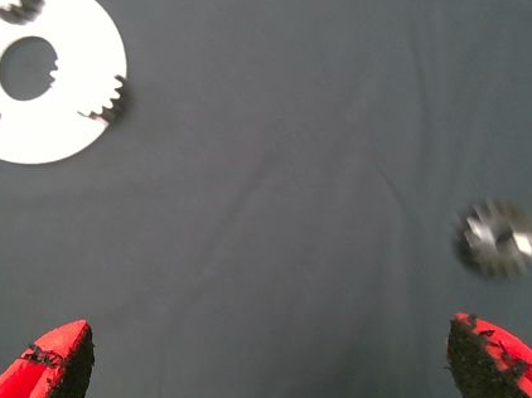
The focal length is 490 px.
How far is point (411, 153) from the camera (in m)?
0.361
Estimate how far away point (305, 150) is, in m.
0.358
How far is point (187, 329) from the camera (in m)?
0.347
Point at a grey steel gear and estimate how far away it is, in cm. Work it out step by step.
Position in the image: (499, 244)
Edge pixels: (500, 202), (500, 276)
Apparent size = 276 − 202 = 74 px
Physical size ≈ 5.5 cm
Depth = focal length × physical size ÷ apparent size = 490 × 5.5 ÷ 74 = 36.4 cm
